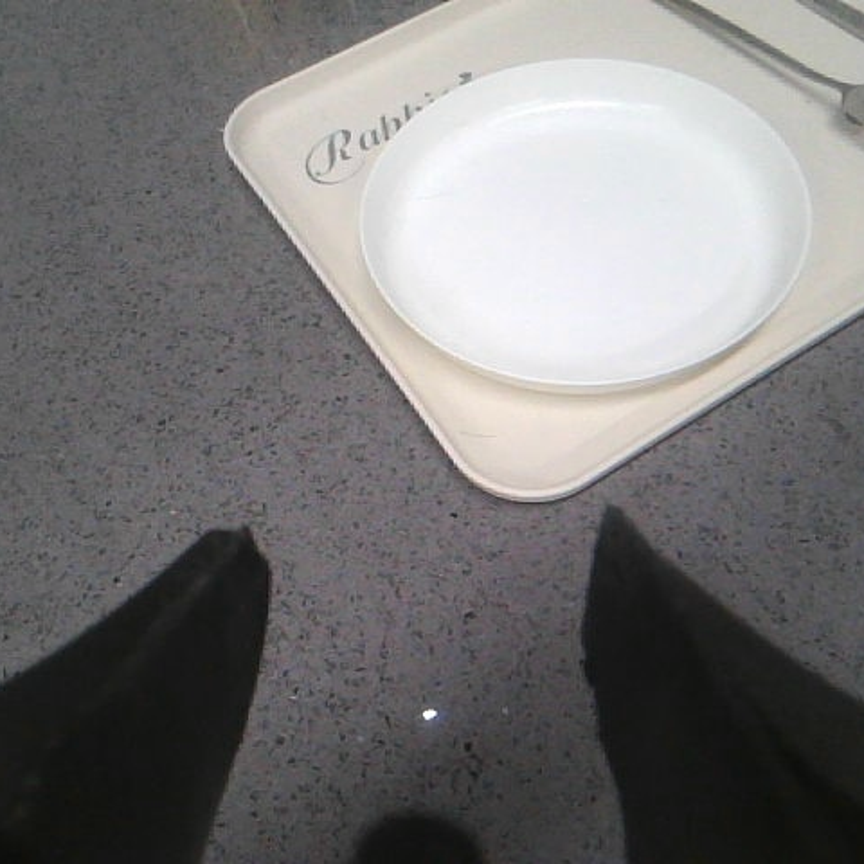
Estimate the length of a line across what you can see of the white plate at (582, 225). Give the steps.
Physical size ≈ 18.2 cm
Edges: (360, 225), (809, 225)
Size in the image = 809 − 360 = 449 px
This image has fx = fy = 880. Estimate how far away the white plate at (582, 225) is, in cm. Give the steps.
Depth = focal length × physical size / size in the image = 880 × 18.2 / 449 = 35.7 cm
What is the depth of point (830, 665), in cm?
27.7
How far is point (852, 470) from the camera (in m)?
0.312
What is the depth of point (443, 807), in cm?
26.8
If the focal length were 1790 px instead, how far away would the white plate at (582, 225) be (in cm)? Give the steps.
Depth = focal length × physical size / size in the image = 1790 × 18.2 / 449 = 72.6 cm
